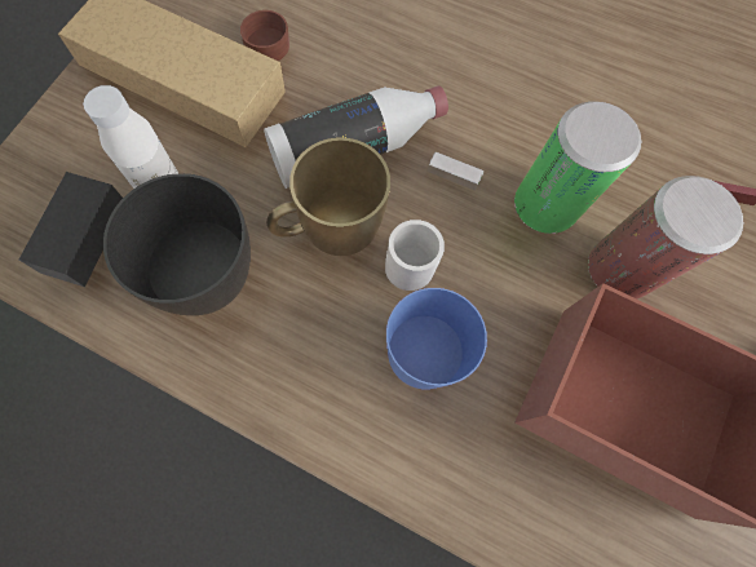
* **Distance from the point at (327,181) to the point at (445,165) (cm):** 12.2
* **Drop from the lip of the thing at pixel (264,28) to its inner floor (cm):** 2.2
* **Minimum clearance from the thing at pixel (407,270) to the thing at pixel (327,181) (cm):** 1.6
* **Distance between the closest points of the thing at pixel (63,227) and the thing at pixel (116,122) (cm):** 1.8
